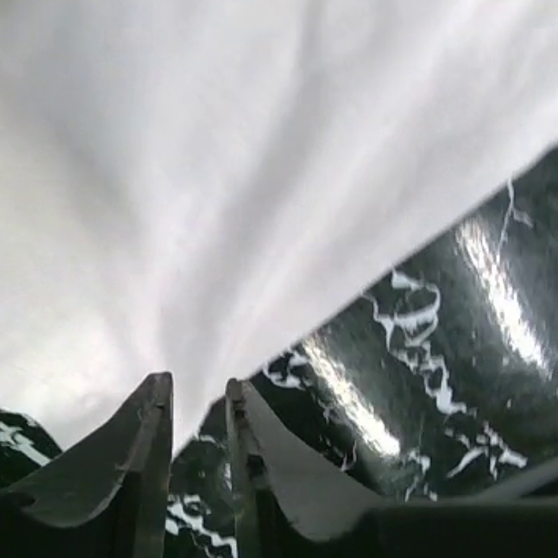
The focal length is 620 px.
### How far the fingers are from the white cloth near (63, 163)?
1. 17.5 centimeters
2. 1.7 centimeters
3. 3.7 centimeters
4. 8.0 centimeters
4

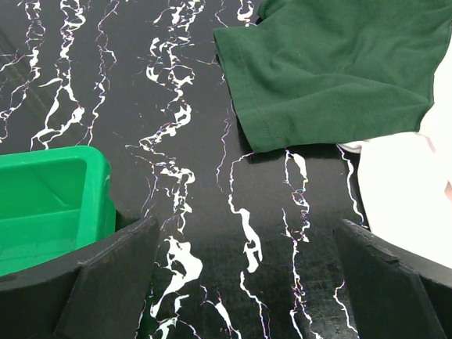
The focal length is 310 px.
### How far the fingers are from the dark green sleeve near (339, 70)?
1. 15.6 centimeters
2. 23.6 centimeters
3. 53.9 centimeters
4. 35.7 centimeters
2

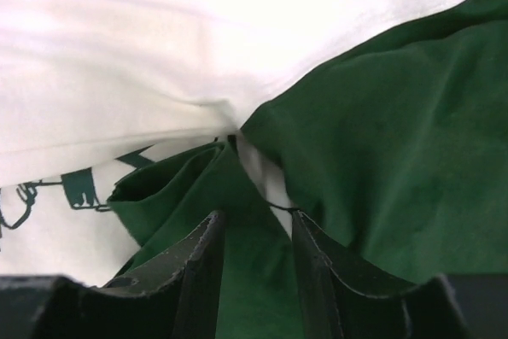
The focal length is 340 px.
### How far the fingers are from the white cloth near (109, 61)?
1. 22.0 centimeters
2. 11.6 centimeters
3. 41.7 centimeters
2

